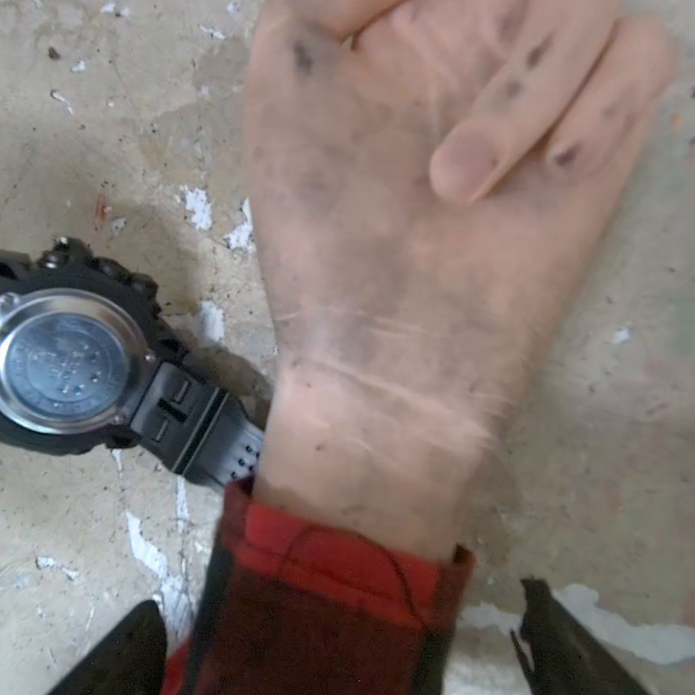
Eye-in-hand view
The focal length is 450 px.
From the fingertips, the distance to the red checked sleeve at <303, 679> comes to 1.8 centimeters.
